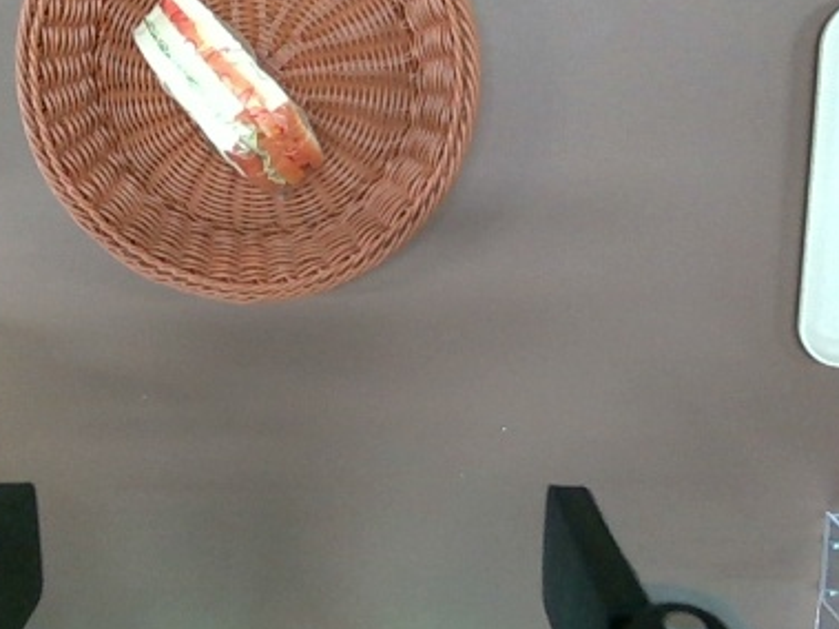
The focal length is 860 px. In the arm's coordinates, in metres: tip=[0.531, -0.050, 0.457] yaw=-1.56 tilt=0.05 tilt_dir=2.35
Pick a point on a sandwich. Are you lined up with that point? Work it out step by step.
Sandwich: at (229, 87)
Spot straight below the gripper: (365, 170)
Offset right in the picture ≈ -0.074 m
Offset up in the picture ≈ 0.062 m
Picture right, in the arm's axes = (cos(yaw), sin(yaw)) = (cos(-1.56), sin(-1.56)) = (0.011, -1.000)
Picture up, in the arm's axes = (-sin(yaw), cos(yaw)) = (1.000, 0.011)
Move = offset right × picture right + offset up × picture up = -0.074 × (0.011, -1.000) + 0.062 × (1.000, 0.011) = (0.061, 0.075) m
Goal = tip + move = (0.531, -0.050) + (0.061, 0.075) = (0.592, 0.025) m
Distance to move = √(0.061² + 0.075²) = 0.097 m
Lined up (within 0.02 m)? 0.097 ≥ 0.02, so no
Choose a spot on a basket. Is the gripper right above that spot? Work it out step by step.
Basket: at (89, 189)
Spot straight below the gripper: (365, 170)
Offset right in the picture ≈ -0.183 m
Offset up in the picture ≈ -0.007 m
Picture right, in the arm's axes = (cos(yaw), sin(yaw)) = (cos(-1.56), sin(-1.56)) = (0.011, -1.000)
Picture up, in the arm's axes = (-sin(yaw), cos(yaw)) = (1.000, 0.011)
Move = offset right × picture right + offset up × picture up = -0.183 × (0.011, -1.000) + (-0.007) × (1.000, 0.011) = (-0.009, 0.183) m
Goal = tip + move = (0.531, -0.050) + (-0.009, 0.183) = (0.522, 0.133) m
Distance to move = √((-0.009)² + 0.183²) = 0.183 m
Lined up (within 0.02 m)? 0.183 ≥ 0.02, so no
